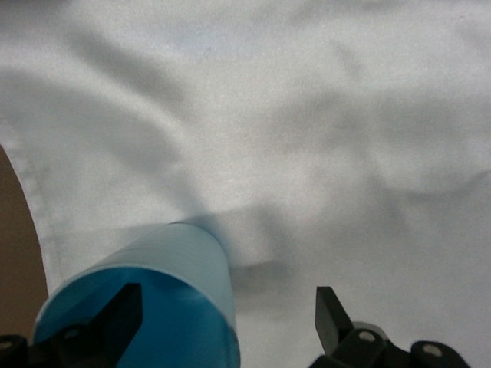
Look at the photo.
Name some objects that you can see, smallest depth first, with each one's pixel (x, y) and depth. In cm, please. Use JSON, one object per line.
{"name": "light blue cup", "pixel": [181, 270], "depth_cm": 11.9}
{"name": "white cloth", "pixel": [344, 145], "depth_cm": 17.7}

